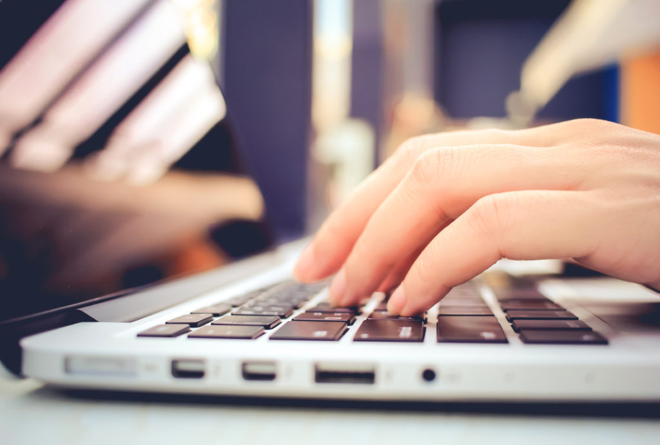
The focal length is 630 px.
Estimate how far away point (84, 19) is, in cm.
18.9
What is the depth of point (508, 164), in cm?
15.6
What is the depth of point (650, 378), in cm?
11.2
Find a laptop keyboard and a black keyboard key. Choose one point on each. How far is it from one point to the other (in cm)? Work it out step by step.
Laptop keyboard: pixel (378, 324), depth ≈ 14.1 cm
Black keyboard key: pixel (561, 337), depth ≈ 12.3 cm
Offset in the image plane ≈ 3.5 cm
Depth offset = 14.1 - 12.3 = 1.8 cm
Distance = √(offset in the image plane² + depth offset²) = √(3.5² + 1.8²) = 3.9 cm
